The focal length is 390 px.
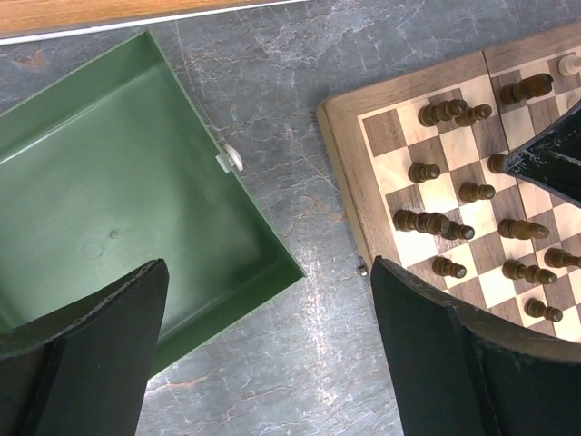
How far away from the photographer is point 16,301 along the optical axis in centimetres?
27.3

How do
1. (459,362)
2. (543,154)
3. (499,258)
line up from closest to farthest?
(459,362) → (543,154) → (499,258)

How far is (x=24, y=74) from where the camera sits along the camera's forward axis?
0.879 ft

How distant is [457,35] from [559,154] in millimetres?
154

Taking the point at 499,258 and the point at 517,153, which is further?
the point at 499,258

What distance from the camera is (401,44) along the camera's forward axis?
335mm

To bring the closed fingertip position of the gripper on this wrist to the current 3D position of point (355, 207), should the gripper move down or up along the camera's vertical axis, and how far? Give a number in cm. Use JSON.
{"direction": "up", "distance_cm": 2.7}

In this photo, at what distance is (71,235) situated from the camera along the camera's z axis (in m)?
0.279

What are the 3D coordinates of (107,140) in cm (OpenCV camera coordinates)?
(-13.5, -5.7, 28.2)

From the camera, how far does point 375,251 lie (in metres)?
0.312

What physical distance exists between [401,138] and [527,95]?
102 mm

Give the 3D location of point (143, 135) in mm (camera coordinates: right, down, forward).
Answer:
(-109, -61, 287)

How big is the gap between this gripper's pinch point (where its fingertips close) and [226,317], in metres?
0.134

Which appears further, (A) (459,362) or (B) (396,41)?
(B) (396,41)

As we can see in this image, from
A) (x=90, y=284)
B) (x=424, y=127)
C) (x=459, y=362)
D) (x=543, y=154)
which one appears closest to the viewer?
(x=459, y=362)

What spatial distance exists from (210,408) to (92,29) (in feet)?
0.988

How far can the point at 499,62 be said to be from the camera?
1.076 feet

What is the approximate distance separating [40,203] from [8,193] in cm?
2.2

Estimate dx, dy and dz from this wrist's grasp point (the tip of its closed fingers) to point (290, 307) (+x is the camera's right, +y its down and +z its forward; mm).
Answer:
(8, 55, 174)

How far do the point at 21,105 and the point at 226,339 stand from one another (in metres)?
0.214

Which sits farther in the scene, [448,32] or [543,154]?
[448,32]

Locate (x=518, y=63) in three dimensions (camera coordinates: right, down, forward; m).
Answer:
(0.190, -0.129, 0.333)

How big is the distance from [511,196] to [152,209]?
29.5cm

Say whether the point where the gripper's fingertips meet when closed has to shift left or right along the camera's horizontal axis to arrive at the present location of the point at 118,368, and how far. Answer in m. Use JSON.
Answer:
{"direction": "left", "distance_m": 0.036}

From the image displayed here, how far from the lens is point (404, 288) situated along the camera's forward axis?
0.114 meters

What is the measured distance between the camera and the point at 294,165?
1.043 ft

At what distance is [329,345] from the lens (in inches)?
13.12
